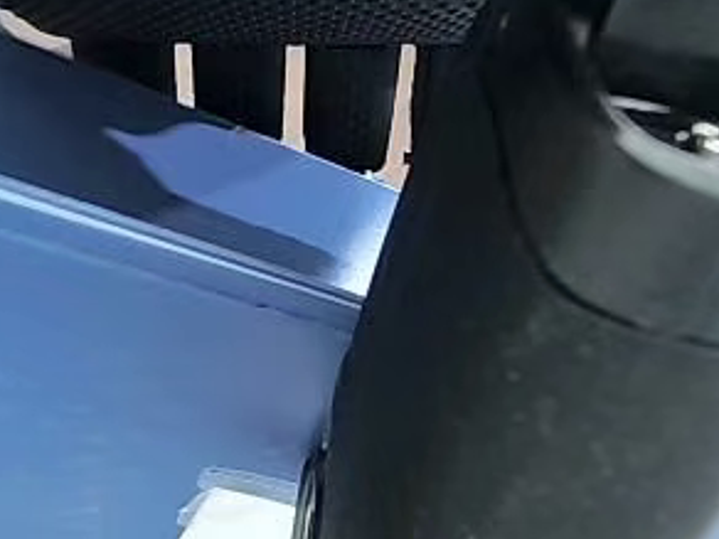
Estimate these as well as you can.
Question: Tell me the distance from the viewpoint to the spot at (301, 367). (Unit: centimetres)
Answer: 10.3cm.

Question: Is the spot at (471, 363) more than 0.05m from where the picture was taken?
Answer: Yes.

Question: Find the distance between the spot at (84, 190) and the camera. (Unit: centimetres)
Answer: 8.6cm.

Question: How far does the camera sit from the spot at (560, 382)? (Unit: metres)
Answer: 0.071m.

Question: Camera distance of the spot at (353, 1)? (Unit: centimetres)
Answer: 8.2cm.

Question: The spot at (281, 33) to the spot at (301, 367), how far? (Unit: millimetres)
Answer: 45mm.

